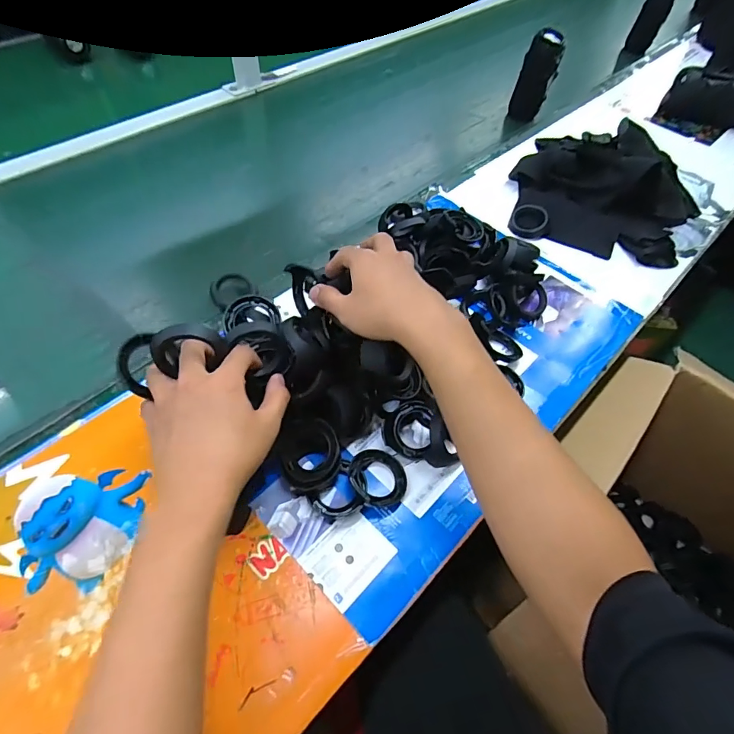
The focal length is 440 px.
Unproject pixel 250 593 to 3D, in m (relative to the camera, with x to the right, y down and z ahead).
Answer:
(-0.105, 0.206, 0.399)

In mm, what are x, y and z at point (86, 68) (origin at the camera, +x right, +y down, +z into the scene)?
(-666, -708, 1044)

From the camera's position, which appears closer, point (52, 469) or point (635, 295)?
point (52, 469)

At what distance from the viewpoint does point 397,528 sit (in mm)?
443

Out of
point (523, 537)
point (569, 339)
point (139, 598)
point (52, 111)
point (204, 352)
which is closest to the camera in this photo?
point (139, 598)

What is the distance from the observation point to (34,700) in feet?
1.137

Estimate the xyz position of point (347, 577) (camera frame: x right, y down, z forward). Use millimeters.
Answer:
(-18, 197, 412)

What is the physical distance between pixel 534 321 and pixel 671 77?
3.364ft

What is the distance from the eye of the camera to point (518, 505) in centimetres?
32.7

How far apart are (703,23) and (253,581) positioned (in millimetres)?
1858

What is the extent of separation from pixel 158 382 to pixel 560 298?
537 millimetres

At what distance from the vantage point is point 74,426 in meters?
0.479

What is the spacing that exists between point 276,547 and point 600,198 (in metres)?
0.695

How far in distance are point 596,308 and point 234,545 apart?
0.563 meters

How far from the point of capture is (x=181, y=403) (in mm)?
339

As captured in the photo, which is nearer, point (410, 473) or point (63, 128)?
point (410, 473)

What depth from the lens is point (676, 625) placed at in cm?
26.1

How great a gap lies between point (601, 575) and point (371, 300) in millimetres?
264

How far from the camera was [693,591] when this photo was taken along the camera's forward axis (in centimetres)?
77.0

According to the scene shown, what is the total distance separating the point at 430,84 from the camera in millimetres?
1033

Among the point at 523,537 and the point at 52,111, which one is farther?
the point at 52,111

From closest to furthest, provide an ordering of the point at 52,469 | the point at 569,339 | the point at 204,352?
the point at 204,352 → the point at 52,469 → the point at 569,339

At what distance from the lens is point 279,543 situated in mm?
426
